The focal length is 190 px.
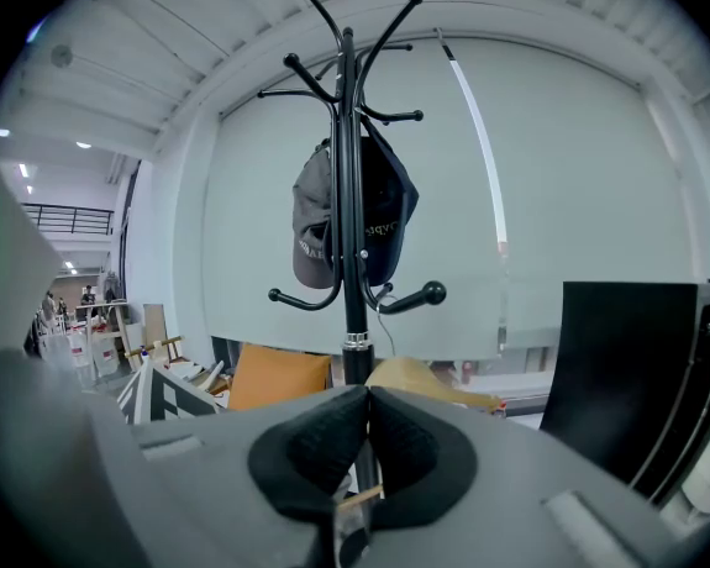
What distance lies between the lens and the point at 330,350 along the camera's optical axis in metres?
0.802

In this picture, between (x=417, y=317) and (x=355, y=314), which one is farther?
(x=417, y=317)

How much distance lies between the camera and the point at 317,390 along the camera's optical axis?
22.05 inches

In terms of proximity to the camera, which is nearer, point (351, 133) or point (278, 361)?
point (351, 133)

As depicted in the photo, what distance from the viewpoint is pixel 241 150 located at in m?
1.019

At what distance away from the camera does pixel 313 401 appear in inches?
3.25

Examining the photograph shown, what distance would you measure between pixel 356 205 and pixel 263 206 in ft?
2.940

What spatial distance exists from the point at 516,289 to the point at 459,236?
0.292m

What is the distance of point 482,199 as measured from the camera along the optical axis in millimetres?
576

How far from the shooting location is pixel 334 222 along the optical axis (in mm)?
273

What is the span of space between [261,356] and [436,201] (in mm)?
887

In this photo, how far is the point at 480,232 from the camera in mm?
583

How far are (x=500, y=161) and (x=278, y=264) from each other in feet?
3.546

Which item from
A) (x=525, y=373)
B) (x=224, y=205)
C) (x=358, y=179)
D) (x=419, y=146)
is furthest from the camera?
(x=224, y=205)

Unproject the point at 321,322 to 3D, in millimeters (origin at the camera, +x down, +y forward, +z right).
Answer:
(171, 812, -149)

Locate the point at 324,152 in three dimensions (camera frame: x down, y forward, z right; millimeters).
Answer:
(-252, 319, -62)

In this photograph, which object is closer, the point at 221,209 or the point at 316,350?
the point at 316,350

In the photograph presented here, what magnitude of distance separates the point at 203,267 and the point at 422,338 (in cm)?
146.6

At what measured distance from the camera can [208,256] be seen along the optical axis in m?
1.125

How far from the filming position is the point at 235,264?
1015 millimetres

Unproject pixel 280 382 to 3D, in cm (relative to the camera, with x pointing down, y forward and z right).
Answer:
(33.2, 57.5, -25.8)

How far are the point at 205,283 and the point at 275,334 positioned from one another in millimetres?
736

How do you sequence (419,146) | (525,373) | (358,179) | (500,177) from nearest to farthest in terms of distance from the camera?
(358,179)
(500,177)
(419,146)
(525,373)
